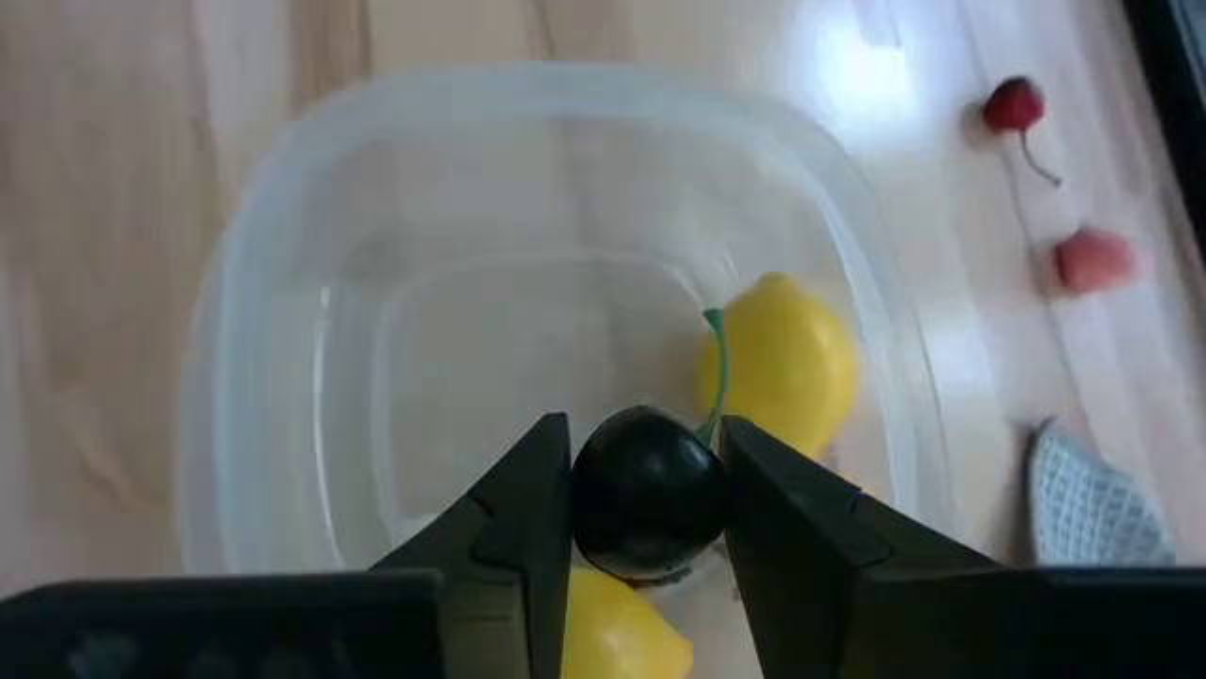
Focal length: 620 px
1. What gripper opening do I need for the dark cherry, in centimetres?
2.5 centimetres
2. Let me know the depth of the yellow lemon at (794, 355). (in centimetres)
16.7 centimetres
